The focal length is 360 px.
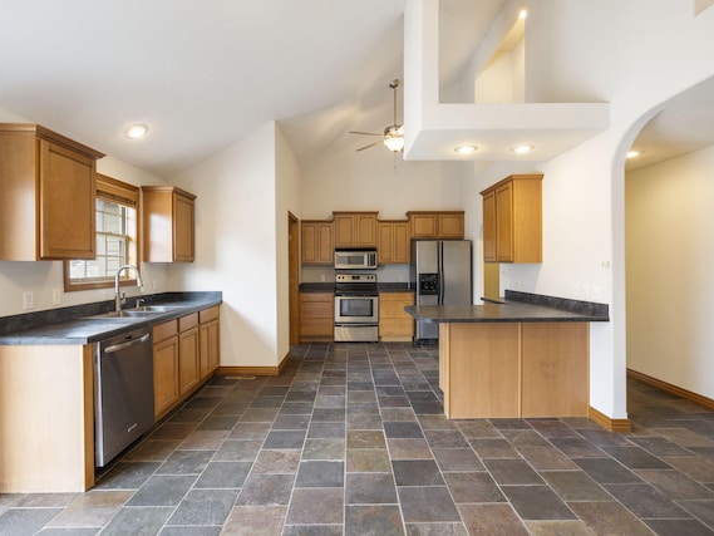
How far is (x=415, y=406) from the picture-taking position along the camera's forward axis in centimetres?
337

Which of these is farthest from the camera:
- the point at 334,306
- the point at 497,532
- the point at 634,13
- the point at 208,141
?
the point at 334,306

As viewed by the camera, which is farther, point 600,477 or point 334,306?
point 334,306

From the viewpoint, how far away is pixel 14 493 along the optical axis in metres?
2.07

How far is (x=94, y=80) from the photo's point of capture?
238cm

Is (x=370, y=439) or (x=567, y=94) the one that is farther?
(x=567, y=94)

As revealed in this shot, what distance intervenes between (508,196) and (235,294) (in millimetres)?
3268

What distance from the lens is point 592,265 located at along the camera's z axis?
3012 millimetres

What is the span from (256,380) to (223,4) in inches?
136

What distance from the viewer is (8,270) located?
223 centimetres

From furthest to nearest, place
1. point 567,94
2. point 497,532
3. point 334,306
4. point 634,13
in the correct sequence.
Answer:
point 334,306, point 567,94, point 634,13, point 497,532

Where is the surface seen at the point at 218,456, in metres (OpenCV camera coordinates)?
(-0.94, 1.29, 2.45)

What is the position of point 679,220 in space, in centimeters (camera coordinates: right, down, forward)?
(309, -46, 348)

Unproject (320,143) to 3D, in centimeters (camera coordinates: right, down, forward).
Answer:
(-58, -197, 571)

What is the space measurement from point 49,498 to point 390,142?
4.32m

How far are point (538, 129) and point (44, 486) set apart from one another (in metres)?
4.03

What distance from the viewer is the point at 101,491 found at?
82.0 inches

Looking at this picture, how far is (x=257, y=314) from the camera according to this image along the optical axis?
4224mm

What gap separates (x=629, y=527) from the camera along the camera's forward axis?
1.77 m

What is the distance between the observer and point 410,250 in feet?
21.3

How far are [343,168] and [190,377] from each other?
15.3 feet

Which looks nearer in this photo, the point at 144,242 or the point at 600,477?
the point at 600,477

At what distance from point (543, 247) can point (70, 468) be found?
4.20 metres
